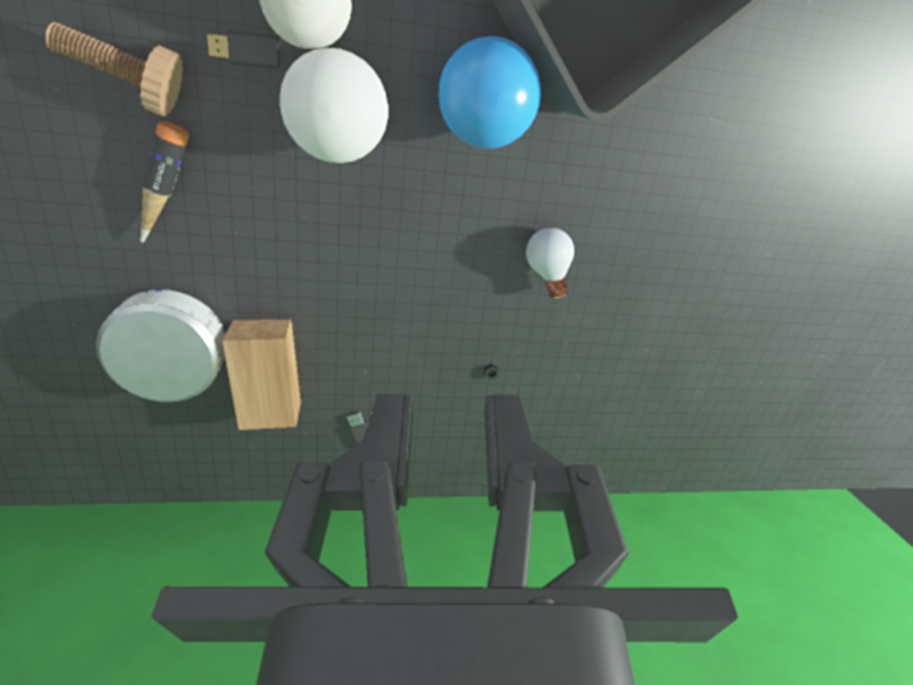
Prompt: Robot, how far forward along the gripper's axis is the nut at 494,374 from your fingertips?
Response: Roughly 23 cm

Prompt: Relative to the gripper, how far over to the left or right is the nut at 494,374?
Response: Right by 4 cm

Prompt: How far ahead along the tool axis is the ball at 333,104 from the TCP?
Response: Roughly 23 cm

